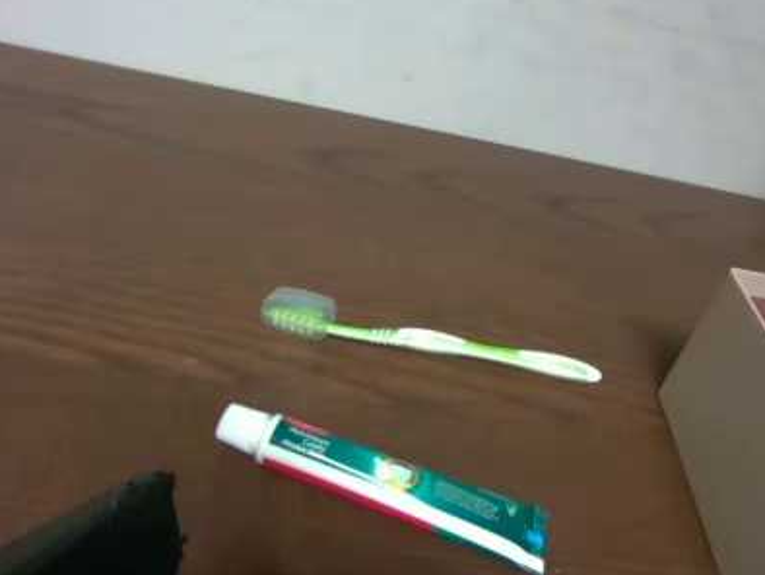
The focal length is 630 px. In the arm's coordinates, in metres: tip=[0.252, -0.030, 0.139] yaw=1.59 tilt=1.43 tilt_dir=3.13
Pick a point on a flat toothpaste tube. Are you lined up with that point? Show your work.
Flat toothpaste tube: pixel (387, 486)
Where the gripper would land if lowered vertically: below the picture
Gap right in the picture ~ 0.003 m
Gap up in the picture ~ 0.104 m
Picture right, in the arm's axes = (cos(yaw), sin(yaw)) = (cos(1.59), sin(1.59)) = (-0.019, 1.000)
Picture up, in the arm's axes = (-sin(yaw), cos(yaw)) = (-1.000, -0.019)
Move = gap right * picture right + gap up * picture up = 0.003 * (-0.019, 1.000) + 0.104 * (-1.000, -0.019) = (-0.104, 0.001) m
New position = tip + move = (0.252, -0.030) + (-0.104, 0.001) = (0.148, -0.029) m
Distance to move = sqrt((-0.104)**2 + 0.001**2) = 0.104 m
Lined up (within 0.02 m)? 0.104 >= 0.02, so no
